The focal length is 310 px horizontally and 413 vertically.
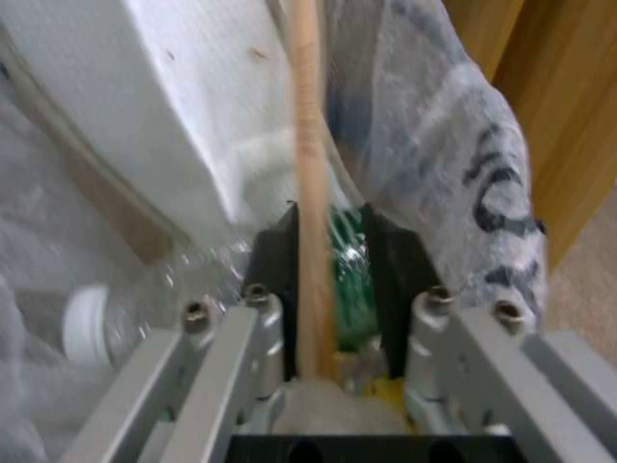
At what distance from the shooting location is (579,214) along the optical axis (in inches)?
17.26

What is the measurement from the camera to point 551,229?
1.563 feet

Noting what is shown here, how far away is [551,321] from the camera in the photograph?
54.7 centimetres
